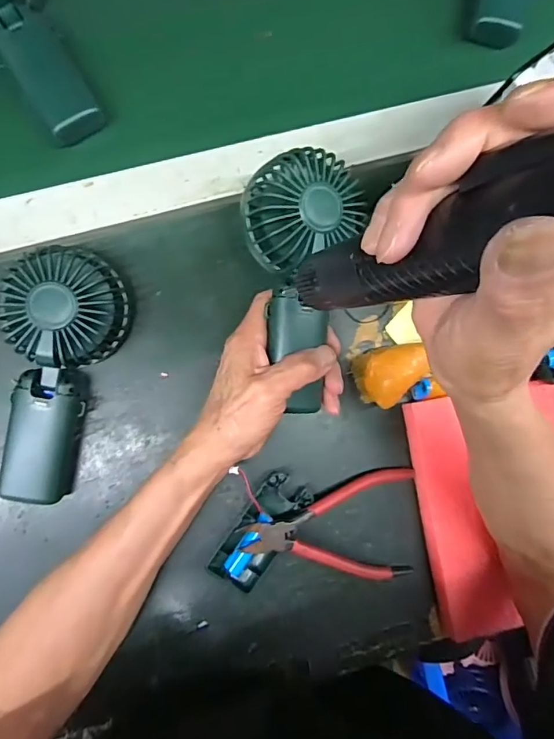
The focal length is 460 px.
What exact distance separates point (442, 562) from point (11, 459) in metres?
0.337

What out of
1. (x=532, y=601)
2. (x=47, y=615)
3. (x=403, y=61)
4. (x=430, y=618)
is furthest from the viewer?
(x=403, y=61)

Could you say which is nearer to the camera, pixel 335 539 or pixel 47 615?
pixel 47 615

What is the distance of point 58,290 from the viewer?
31.6 centimetres

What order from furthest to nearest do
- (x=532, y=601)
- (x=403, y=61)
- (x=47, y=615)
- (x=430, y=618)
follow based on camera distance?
(x=403, y=61), (x=430, y=618), (x=532, y=601), (x=47, y=615)

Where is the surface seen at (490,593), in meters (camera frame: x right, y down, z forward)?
(0.168, 0.177, 0.363)

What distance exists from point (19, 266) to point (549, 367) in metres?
0.413

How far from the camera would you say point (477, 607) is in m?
0.365

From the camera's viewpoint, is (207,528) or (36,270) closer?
(36,270)

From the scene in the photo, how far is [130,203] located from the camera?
36.2 cm

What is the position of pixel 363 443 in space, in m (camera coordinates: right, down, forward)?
(0.073, 0.062, 0.387)

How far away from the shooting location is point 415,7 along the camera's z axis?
0.681 m

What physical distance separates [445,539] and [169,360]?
0.262m

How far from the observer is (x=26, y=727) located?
0.934ft

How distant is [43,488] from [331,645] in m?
0.262

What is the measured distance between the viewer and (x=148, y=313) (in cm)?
37.2

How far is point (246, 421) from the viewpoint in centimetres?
30.3

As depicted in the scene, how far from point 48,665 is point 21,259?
26.8 cm

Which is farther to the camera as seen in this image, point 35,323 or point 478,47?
point 478,47

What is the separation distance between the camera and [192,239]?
37.0cm

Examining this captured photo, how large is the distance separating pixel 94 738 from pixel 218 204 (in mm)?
423

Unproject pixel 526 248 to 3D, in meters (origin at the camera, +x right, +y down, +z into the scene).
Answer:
(0.060, -0.029, 0.112)

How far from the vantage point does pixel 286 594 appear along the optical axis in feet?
1.240
